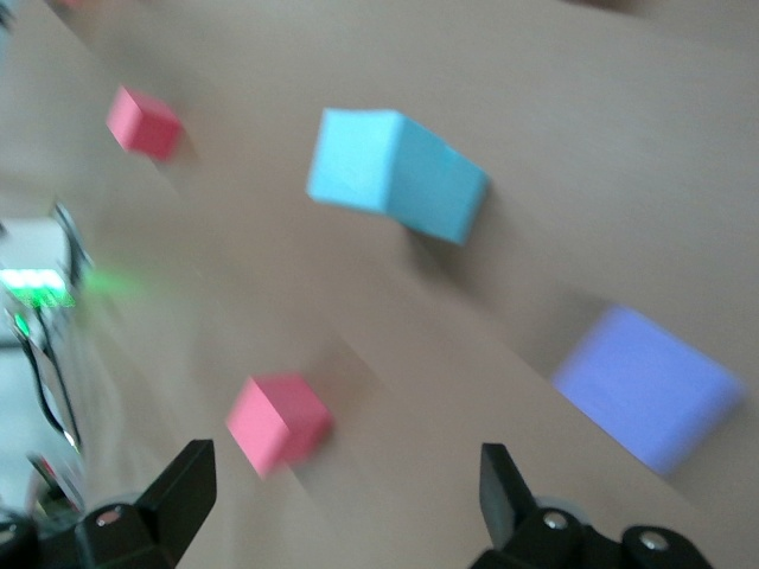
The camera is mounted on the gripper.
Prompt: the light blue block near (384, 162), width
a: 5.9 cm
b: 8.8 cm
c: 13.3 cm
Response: a

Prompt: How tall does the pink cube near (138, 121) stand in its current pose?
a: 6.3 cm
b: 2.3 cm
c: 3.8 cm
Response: a

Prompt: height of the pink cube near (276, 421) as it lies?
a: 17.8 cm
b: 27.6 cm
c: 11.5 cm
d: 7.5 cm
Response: d

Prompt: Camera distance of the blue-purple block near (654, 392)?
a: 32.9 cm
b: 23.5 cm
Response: b

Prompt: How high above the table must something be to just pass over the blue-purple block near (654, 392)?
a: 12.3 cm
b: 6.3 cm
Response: b

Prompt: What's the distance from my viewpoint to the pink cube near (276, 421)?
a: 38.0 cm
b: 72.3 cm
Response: a

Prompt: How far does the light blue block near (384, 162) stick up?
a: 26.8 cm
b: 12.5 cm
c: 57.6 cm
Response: b

